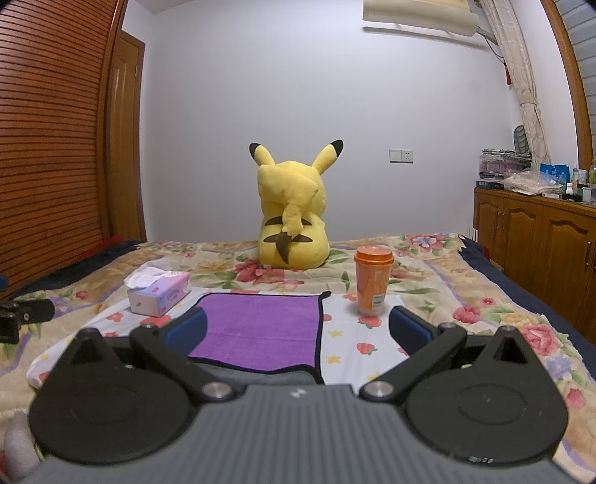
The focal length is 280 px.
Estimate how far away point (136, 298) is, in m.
0.535
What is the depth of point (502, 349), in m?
0.069
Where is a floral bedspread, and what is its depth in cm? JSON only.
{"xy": [437, 286], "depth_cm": 71.0}
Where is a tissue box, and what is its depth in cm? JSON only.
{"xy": [156, 299], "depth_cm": 52.7}
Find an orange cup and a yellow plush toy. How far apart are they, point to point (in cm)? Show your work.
Orange cup: pixel (373, 259), depth ≈ 52.5 cm
Yellow plush toy: pixel (292, 239), depth ≈ 86.7 cm
Difference across the image ≈ 17.2 cm
Depth difference = 86.7 − 52.5 = 34.2 cm
Distance = √(difference across the image² + depth difference²) = √(17.2² + 34.2²) = 38.3 cm
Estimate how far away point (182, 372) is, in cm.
6.1
